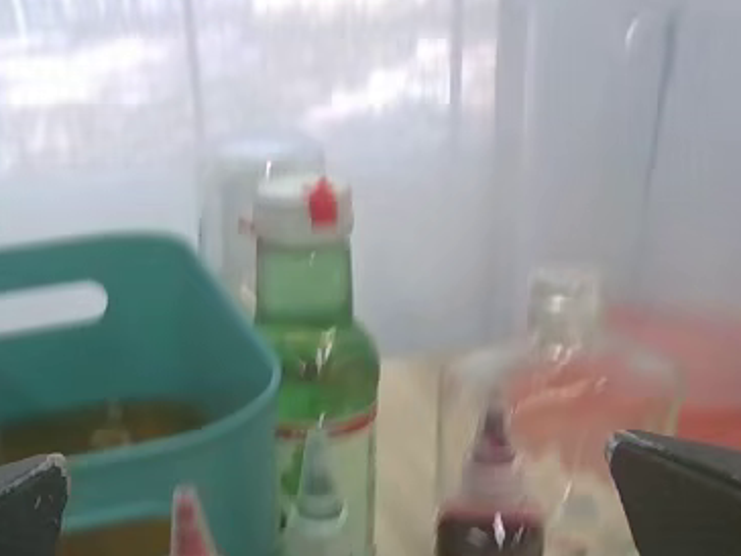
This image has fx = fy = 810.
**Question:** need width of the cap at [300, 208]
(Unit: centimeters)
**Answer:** Something like 3.8 centimeters.

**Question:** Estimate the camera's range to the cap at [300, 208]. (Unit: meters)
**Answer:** I'd estimate 0.311 meters.

